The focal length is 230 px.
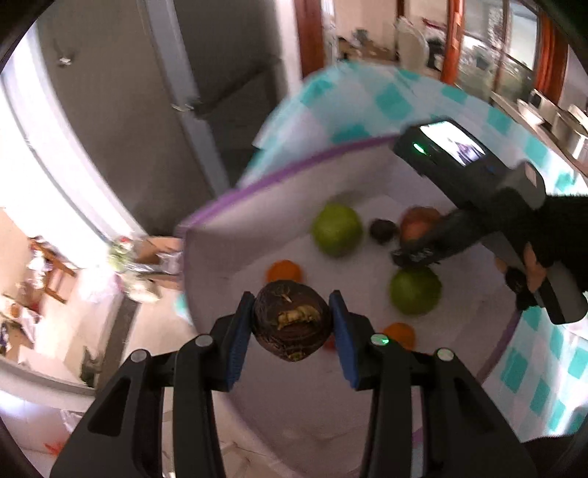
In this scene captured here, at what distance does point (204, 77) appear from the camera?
1.235ft

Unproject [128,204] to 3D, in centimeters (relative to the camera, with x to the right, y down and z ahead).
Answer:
(-74.1, -17.2, 81.5)

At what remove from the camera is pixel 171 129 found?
46.0 cm

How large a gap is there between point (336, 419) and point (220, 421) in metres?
0.819

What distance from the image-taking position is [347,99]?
25.4 cm

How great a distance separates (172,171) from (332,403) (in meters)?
0.689

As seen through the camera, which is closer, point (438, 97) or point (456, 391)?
point (456, 391)

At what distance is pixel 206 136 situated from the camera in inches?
18.44

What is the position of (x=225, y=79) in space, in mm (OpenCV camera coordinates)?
(-173, -421, 459)

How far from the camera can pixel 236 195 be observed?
0.694 ft

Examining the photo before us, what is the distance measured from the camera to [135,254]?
36.12 inches

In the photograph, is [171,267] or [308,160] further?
[171,267]

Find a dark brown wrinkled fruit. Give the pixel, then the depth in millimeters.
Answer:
(289,320), 99 millimeters

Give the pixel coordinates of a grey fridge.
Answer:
[122, 95]

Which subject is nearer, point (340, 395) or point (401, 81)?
point (340, 395)

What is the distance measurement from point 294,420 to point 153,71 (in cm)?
65.2

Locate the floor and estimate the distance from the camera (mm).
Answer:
(155, 330), 937 mm

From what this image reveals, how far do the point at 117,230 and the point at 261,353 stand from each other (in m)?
1.177

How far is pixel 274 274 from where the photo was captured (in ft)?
0.819

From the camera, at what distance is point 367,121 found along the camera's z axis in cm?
27.5
